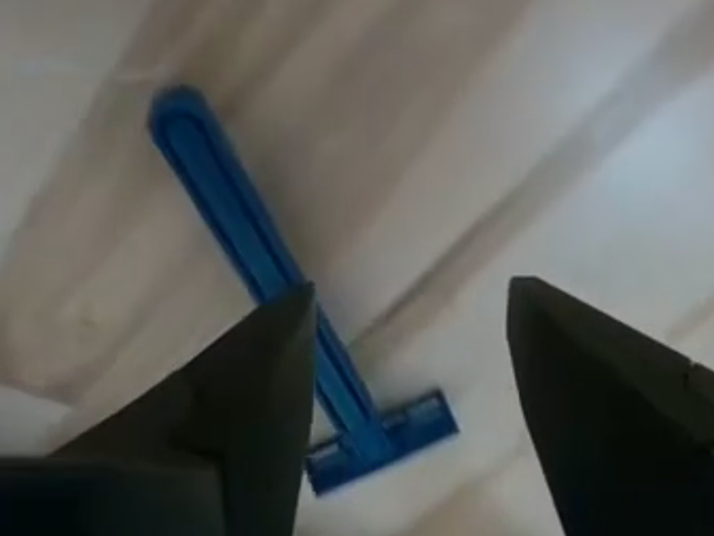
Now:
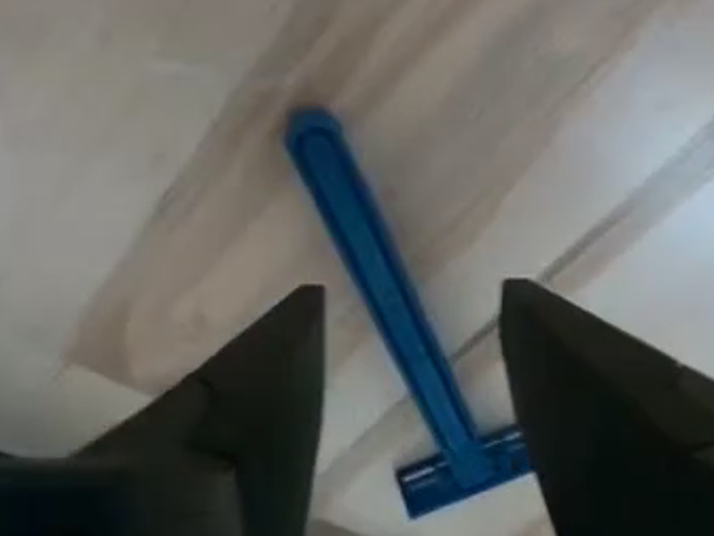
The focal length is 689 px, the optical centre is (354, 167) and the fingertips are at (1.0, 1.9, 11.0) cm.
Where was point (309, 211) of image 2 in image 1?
[184, 202]
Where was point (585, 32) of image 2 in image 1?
[471, 11]
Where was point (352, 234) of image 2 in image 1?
[229, 223]
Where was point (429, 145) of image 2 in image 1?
[316, 130]
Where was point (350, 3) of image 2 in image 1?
out of view
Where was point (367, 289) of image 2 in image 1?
[255, 281]
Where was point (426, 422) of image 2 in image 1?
[322, 405]
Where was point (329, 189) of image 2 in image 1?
[200, 177]
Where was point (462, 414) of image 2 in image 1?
[359, 396]
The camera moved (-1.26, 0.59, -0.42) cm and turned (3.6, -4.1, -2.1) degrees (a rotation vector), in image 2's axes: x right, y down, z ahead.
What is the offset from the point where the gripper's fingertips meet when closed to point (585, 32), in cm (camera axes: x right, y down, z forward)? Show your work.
In image 1: (471, 11)
Lens distortion: small
Without the rotation = (471, 11) rotated by (-3.6, 4.1, 2.1) degrees = (526, 59)
Parallax in x = 526 - 585 = -59 px
Pixels from centre = 526 - 354 = 172 px
Depth = (focal length * move right - pixels from centre * move ahead) / parallax = (689 * (-1.26) - 172 * (-0.42)) / (-59) = (-868.14 - (-72.24)) / (-59) = -795.9 / (-59) = 13.5 cm
Right of the camera = (x - centre x) * depth / focal length = (585 - 354) * 13.5 / 689 = 4.5 cm
Down from the camera = (y - centre y) * depth / focal length = (32 - 167) * 13.5 / 689 = -2.6 cm
Offset = (right, down, depth) - fingertips = (4.5, -2.6, 13.5) - (1.0, 1.9, 11.0) = (3.5, -4.5, 2.5) cm
Is that point where the fingertips would close? no
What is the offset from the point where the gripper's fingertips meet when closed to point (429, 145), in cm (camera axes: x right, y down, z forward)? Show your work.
In image 1: (316, 130)
Lens distortion: small
Without the rotation = (316, 130) rotated by (-3.6, 4.1, 2.1) degrees = (366, 173)
Parallax in x = 366 - 429 = -63 px
Pixels from centre = 366 - 354 = 12 px
Depth = (focal length * move right - pixels from centre * move ahead) / parallax = (689 * (-1.26) - 12 * (-0.42)) / (-63) = (-868.14 - (-5.04)) / (-63) = -863.1 / (-63) = 13.7 cm
Right of the camera = (x - centre x) * depth / focal length = (429 - 354) * 13.7 / 689 = 1.5 cm
Down from the camera = (y - centre y) * depth / focal length = (145 - 167) * 13.7 / 689 = -0.4 cm
Offset = (right, down, depth) - fingertips = (1.5, -0.4, 13.7) - (1.0, 1.9, 11.0) = (0.5, -2.3, 2.7) cm
Is that point where the fingertips would close? no
